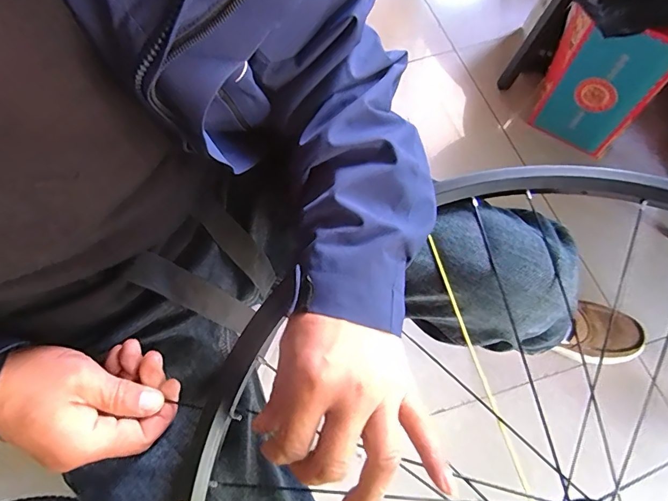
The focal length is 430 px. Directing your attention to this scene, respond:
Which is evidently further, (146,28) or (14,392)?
(14,392)

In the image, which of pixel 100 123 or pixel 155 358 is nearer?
pixel 100 123

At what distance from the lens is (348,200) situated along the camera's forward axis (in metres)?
0.304

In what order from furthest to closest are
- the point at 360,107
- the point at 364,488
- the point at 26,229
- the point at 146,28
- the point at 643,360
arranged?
the point at 643,360, the point at 360,107, the point at 364,488, the point at 26,229, the point at 146,28

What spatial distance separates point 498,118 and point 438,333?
76.8cm

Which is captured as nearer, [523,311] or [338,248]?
[338,248]

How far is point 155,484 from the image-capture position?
0.323 metres

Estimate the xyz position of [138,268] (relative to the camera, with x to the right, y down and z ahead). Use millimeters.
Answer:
(-168, 15, 360)

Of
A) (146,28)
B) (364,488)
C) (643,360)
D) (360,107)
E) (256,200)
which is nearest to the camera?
(146,28)

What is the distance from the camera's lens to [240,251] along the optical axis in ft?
1.396

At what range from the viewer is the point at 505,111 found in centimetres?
101.3

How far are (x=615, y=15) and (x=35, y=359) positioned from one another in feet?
2.946

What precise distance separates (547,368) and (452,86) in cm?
112.5

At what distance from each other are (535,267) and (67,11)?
0.348 metres

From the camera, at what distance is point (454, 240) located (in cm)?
36.3

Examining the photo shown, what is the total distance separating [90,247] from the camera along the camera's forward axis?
312 millimetres

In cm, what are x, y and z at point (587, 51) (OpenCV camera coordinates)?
(46.7, -37.0, 80.1)

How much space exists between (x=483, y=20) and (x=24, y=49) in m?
1.281

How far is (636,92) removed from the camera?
77.5 centimetres

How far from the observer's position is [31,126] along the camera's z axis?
21.9 centimetres

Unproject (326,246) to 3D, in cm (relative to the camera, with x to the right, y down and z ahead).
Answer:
(-0.6, -0.3, 30.0)

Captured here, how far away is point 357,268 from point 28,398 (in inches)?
9.45

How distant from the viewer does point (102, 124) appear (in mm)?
258
